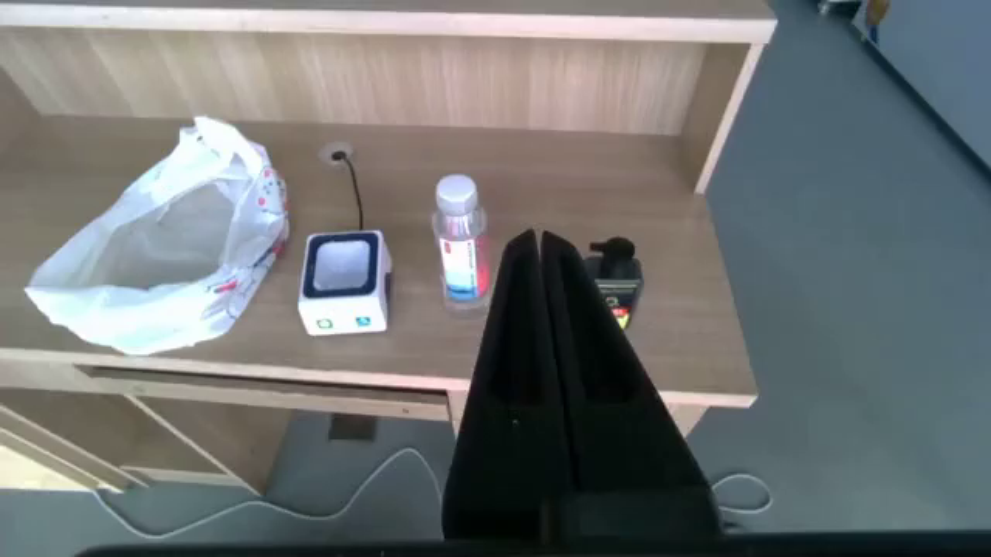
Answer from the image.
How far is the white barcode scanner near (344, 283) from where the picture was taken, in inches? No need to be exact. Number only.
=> 23
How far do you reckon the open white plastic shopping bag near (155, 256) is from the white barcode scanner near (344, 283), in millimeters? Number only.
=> 302
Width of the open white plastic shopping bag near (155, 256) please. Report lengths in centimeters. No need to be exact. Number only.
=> 31
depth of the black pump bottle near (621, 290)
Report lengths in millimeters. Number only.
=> 556
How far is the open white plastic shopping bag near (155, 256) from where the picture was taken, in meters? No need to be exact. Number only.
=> 0.68
